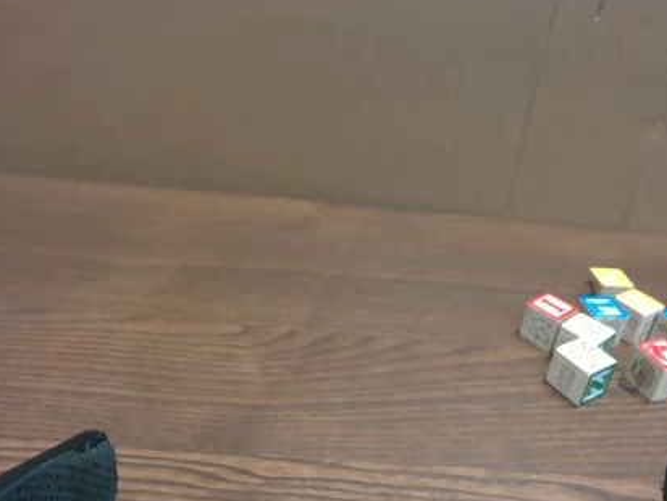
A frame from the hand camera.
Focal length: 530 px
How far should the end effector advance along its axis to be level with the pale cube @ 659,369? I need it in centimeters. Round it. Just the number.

22

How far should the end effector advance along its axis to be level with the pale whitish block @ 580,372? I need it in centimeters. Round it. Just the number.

21

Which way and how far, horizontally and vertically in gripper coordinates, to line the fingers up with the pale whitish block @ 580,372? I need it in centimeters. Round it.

13 to the right, then 14 down

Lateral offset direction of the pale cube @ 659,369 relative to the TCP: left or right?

right

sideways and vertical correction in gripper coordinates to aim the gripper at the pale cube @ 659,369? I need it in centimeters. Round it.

19 to the right, then 14 down

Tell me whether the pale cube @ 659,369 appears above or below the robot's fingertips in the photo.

above

